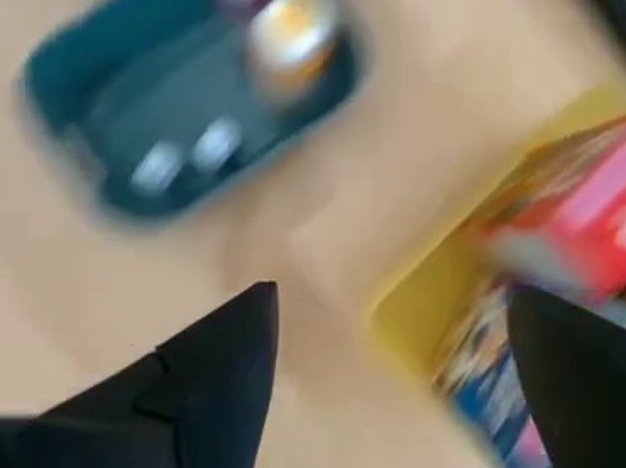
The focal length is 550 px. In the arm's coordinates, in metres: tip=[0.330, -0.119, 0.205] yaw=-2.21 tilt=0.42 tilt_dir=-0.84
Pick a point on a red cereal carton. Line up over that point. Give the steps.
Red cereal carton: pixel (599, 200)
Going straight down, the gripper lands at: (333, 266)
Error right in the image: about 0.097 m
Error up in the image: about 0.029 m
Image right, in the arm's axes = (cos(yaw), sin(yaw)) = (cos(-2.21), sin(-2.21)) = (-0.597, -0.803)
Image up, in the arm's axes = (-sin(yaw), cos(yaw)) = (0.803, -0.597)
Move = error right * image right + error up * image up = 0.097 * (-0.597, -0.803) + 0.029 * (0.803, -0.597) = (-0.035, -0.095) m
Goal = tip + move = (0.330, -0.119) + (-0.035, -0.095) = (0.295, -0.214) m
Distance to move = sqrt((-0.035)^2 + (-0.095)^2) = 0.101 m
Lined up to begin with (within 0.02 m)? 0.101 >= 0.02, so no
